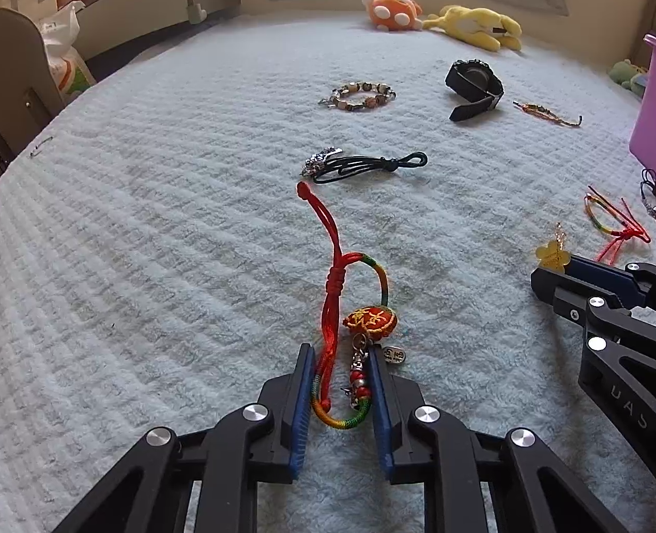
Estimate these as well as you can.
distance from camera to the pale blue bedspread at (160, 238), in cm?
The pale blue bedspread at (160, 238) sits about 17.2 centimeters away.
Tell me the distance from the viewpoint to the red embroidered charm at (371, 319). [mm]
125 millimeters, roughly.
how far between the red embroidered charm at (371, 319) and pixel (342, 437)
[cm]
Just about 4.8 centimeters.
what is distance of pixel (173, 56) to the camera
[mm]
522 millimeters from the camera.
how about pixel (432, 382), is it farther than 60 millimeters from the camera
Yes
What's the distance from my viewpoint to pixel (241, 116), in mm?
Pixel (241, 116) sits about 270 millimeters away.
